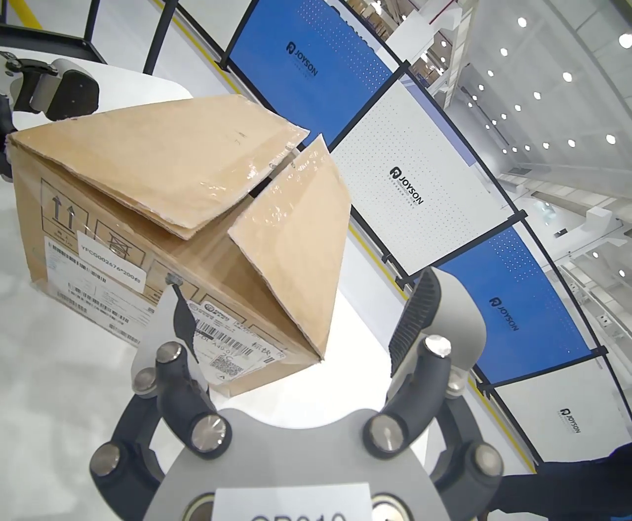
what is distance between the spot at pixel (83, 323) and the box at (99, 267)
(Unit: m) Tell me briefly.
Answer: Estimated: 0.10m.
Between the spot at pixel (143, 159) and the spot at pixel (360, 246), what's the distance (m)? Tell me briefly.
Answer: Roughly 2.21m.
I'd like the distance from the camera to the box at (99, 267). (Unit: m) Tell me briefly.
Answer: Its depth is about 0.17m.
